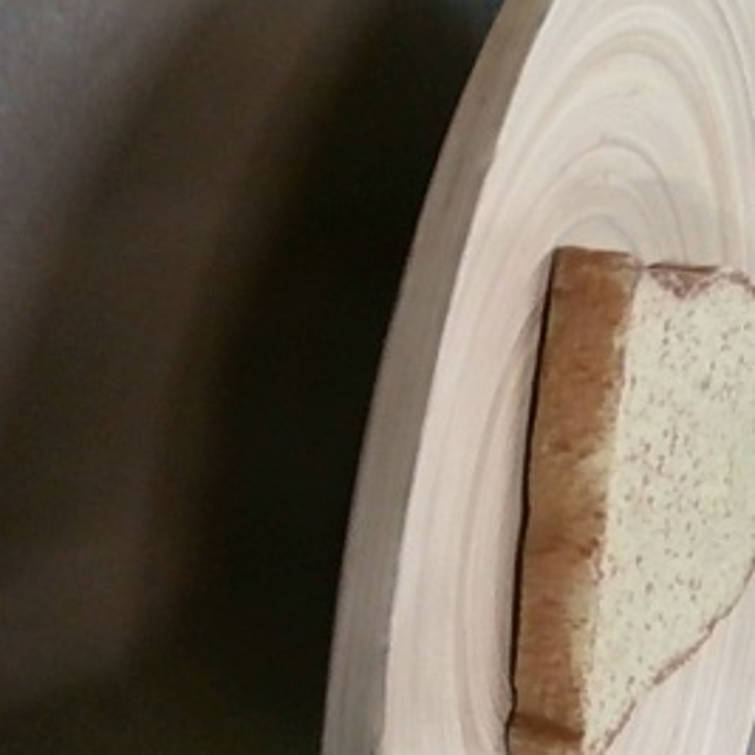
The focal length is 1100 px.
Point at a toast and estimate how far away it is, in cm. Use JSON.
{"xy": [657, 496], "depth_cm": 24.4}
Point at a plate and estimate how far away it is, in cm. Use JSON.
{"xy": [643, 55], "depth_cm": 22.7}
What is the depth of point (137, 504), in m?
0.16
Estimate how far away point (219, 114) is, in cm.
16.1
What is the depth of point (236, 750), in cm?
19.1
